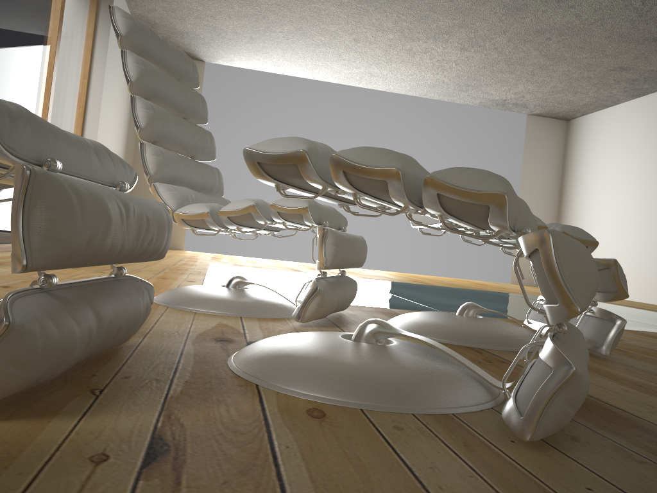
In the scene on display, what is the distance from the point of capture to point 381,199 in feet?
3.57

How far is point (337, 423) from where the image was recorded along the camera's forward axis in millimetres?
796

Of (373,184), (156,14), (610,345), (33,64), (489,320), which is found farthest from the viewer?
(156,14)

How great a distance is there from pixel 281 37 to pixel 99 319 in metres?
5.75

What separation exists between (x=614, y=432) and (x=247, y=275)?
10.0 ft

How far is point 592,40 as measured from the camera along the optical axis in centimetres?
537

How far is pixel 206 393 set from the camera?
2.87ft

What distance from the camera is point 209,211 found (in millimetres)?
1771

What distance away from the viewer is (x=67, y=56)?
4.44 meters

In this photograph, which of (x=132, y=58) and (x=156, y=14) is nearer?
(x=132, y=58)

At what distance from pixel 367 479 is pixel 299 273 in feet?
13.3

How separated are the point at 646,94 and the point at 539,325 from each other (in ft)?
19.5

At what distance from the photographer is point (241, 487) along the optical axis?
0.56 metres

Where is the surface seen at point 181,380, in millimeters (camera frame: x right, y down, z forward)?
(-241, 248, 935)

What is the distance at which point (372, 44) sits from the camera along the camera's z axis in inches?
240

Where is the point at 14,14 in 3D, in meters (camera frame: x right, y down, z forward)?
(-1.84, -1.26, 3.33)

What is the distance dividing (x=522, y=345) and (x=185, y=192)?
1.17 metres

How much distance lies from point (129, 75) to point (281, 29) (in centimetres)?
439

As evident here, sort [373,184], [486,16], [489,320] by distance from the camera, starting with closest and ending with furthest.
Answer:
[373,184] → [489,320] → [486,16]

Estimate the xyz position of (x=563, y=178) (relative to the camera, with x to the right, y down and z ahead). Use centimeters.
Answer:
(341, -73, 825)

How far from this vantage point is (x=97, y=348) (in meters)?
0.91

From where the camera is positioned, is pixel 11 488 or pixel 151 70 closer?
pixel 11 488
